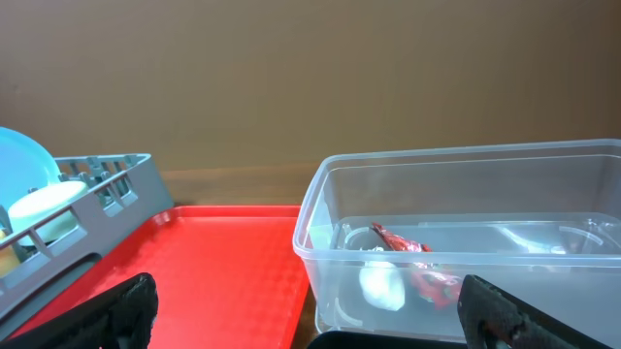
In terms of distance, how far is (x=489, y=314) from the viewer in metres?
0.079

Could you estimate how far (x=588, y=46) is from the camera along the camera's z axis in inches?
18.48

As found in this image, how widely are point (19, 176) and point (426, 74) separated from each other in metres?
0.726

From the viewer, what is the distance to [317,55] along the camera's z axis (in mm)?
563

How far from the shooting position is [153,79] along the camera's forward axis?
2.151 ft

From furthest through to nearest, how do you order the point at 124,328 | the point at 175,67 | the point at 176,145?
1. the point at 176,145
2. the point at 175,67
3. the point at 124,328

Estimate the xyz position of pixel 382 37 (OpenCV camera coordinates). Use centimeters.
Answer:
(12.6, -22.9, 52.6)

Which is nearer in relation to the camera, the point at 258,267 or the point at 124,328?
the point at 124,328

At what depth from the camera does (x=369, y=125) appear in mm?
597

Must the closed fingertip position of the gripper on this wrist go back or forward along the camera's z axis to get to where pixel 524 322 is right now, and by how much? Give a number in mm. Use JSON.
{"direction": "back", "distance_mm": 27}

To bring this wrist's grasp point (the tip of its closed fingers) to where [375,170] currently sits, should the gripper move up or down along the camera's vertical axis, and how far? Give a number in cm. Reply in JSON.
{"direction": "up", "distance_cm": 3.9}

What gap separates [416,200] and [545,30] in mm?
346

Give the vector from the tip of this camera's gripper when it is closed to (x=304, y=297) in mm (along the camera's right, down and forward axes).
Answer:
(-3, 92, 228)

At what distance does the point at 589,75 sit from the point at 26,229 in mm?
799

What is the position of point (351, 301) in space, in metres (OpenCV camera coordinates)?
(0.037, 0.109, 0.267)

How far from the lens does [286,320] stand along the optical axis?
304 millimetres

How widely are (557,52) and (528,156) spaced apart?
0.261 metres

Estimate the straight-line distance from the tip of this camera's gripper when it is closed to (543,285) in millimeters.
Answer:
198

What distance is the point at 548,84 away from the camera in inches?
19.79

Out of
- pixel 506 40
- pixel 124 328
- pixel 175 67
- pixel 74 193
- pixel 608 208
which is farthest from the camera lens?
pixel 175 67

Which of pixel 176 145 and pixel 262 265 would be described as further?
pixel 176 145

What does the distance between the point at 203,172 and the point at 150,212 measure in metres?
0.197

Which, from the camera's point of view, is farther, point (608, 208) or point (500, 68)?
point (500, 68)

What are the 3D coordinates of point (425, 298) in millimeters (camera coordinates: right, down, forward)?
(91, 96, 241)

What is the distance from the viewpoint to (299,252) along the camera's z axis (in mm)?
242

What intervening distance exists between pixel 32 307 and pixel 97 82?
0.506m

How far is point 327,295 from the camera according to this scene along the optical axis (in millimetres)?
269
